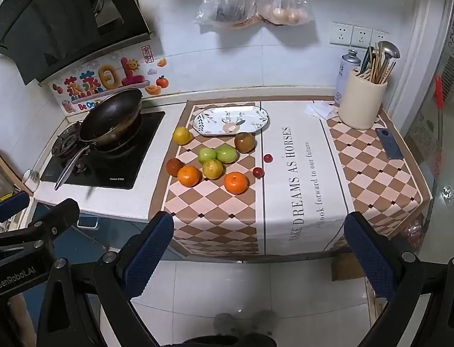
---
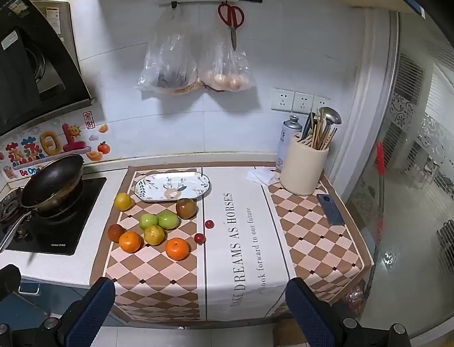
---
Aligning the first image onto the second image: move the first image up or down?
Down
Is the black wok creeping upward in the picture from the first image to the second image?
No
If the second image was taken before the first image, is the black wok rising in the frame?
Yes
